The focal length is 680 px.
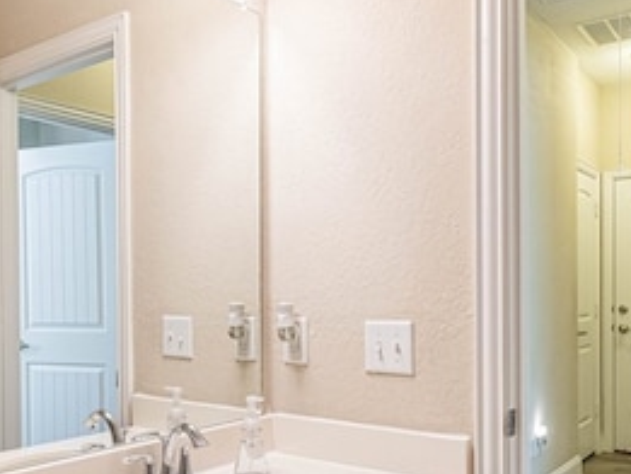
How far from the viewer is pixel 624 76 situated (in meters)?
5.16

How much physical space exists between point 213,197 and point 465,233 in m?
0.62

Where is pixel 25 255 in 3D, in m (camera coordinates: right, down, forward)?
(-0.55, 0.04, 1.24)

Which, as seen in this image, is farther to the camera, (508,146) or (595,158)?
(595,158)

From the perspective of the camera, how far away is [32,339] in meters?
1.24

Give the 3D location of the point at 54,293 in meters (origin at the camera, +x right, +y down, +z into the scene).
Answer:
(-0.53, 0.12, 1.31)

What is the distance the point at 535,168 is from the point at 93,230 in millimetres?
2914

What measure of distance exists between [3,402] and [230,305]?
0.66m

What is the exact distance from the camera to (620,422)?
5.07 m

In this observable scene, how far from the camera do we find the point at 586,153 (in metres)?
4.92

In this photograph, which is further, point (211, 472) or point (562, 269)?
point (562, 269)

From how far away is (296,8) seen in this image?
183cm

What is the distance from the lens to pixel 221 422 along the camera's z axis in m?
1.61

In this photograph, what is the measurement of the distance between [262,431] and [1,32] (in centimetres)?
106

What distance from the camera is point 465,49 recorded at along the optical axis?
5.07 ft

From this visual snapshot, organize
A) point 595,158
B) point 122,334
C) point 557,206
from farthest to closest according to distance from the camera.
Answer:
point 595,158 > point 557,206 > point 122,334

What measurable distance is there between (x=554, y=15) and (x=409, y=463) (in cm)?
325

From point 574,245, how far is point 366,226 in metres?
3.22

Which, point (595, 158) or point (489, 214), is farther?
point (595, 158)

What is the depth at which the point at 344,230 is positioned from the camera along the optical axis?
1.68 metres

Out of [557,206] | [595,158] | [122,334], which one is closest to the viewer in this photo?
[122,334]

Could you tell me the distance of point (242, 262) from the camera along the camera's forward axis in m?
1.75

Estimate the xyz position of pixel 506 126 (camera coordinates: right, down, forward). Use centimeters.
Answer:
(39, -22, 150)
